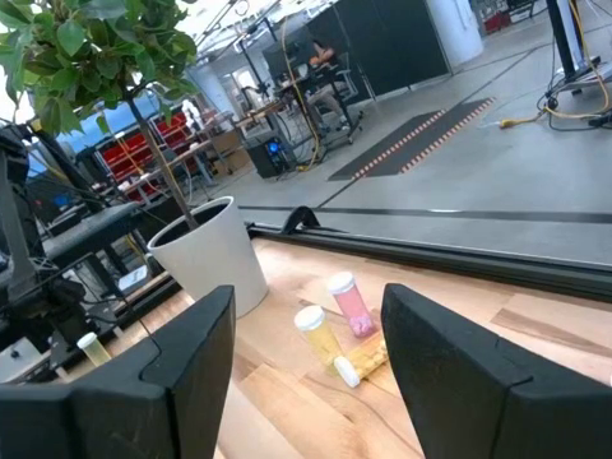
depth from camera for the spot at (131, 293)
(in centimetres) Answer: 80.8 centimetres
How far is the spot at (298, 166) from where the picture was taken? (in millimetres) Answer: 4618 millimetres
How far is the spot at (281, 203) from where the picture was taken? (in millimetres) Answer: 3807 millimetres
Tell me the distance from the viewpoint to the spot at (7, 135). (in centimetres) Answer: 66.0 centimetres
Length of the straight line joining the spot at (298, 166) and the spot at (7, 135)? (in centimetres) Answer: 401.7 centimetres
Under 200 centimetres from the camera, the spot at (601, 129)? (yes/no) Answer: No
